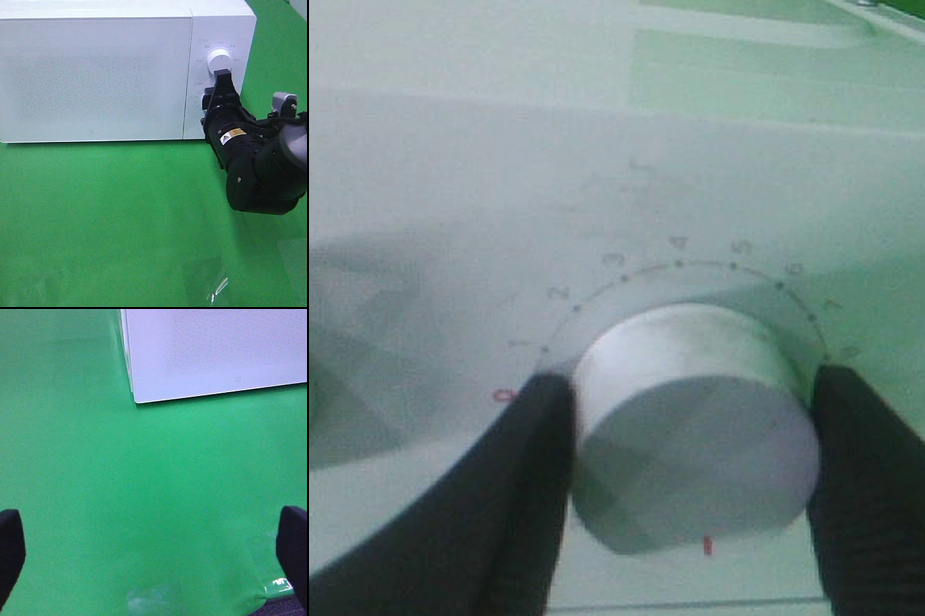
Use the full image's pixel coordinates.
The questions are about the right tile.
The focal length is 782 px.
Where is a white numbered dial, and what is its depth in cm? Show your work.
Pixel: (695, 433)
Edges: (666, 306), (708, 542)
Span in the image = √((708 − 666)² + (542 − 306)²) = 240 px
Physical span ≈ 3.5 cm
Depth = focal length × physical span / span in the image = 782 × 3.5 / 240 = 11.4 cm
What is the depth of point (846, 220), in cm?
11.5
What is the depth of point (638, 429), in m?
0.106
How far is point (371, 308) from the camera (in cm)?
11.0
